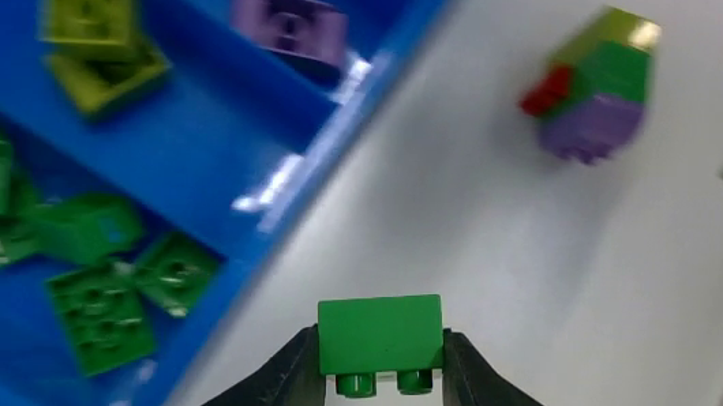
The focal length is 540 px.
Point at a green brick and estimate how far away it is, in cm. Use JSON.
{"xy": [379, 334], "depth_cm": 13.4}
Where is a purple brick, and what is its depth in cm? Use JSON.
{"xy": [288, 23], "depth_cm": 27.2}
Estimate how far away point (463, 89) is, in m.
0.32
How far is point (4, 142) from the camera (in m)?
0.23
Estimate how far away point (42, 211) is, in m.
0.24
